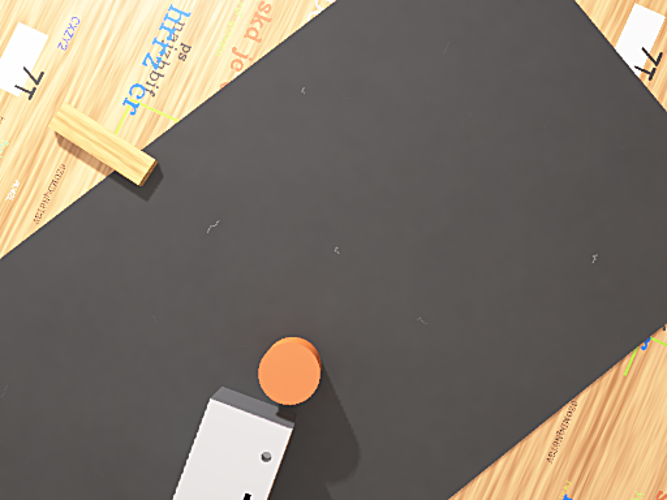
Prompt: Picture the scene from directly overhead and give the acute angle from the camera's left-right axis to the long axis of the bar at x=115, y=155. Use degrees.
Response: 33

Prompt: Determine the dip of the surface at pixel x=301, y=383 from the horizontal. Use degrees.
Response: 0

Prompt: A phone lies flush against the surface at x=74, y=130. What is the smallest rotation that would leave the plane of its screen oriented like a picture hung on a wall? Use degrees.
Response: 90

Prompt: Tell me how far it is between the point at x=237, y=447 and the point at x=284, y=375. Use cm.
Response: 5

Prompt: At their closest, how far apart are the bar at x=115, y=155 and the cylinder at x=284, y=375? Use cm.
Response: 15

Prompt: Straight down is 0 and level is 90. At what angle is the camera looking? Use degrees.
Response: 3

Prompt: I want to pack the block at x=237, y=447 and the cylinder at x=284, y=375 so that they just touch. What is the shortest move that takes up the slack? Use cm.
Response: 1

